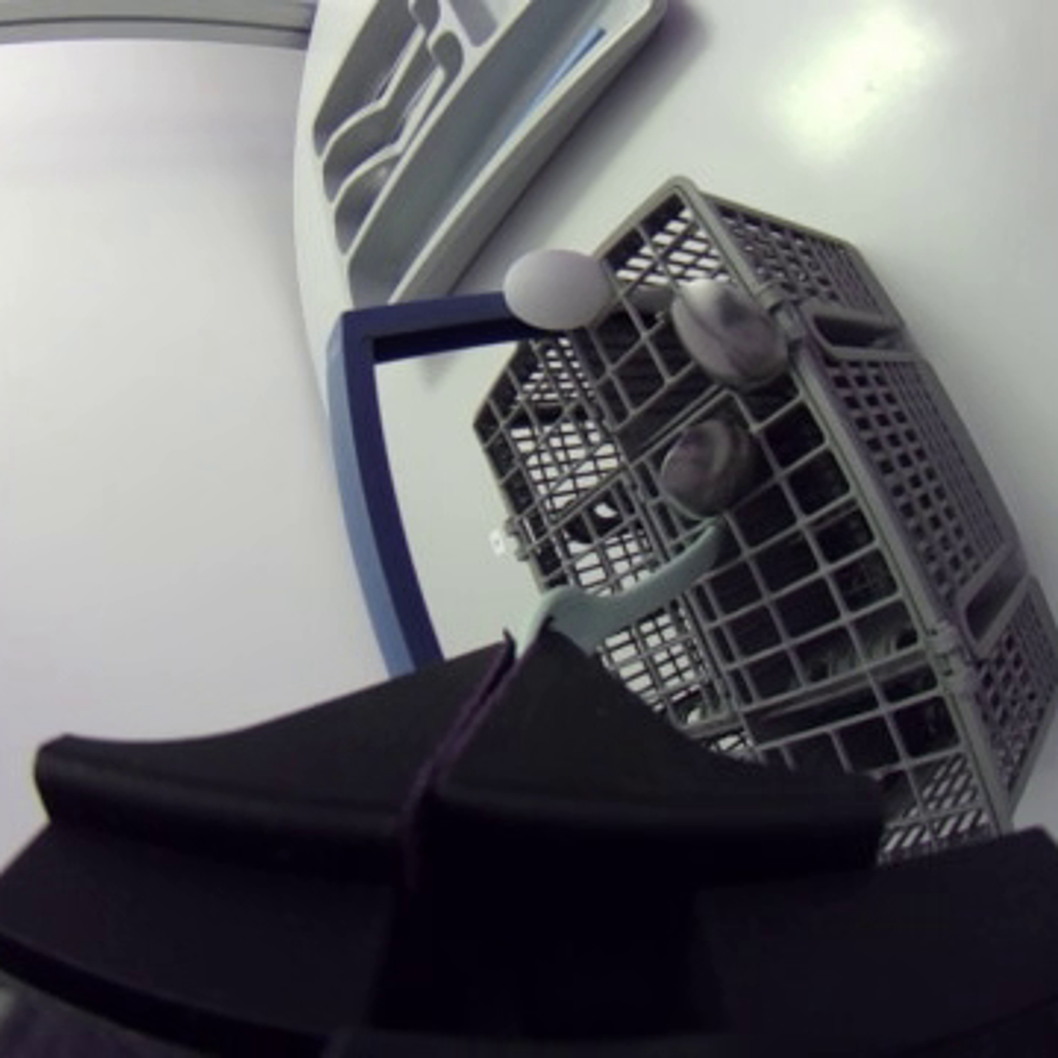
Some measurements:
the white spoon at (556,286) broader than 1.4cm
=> Yes.
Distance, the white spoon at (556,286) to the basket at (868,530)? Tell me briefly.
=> Around 12.0cm, point to point.
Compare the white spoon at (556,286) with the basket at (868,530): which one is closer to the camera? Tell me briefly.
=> The basket, I think.
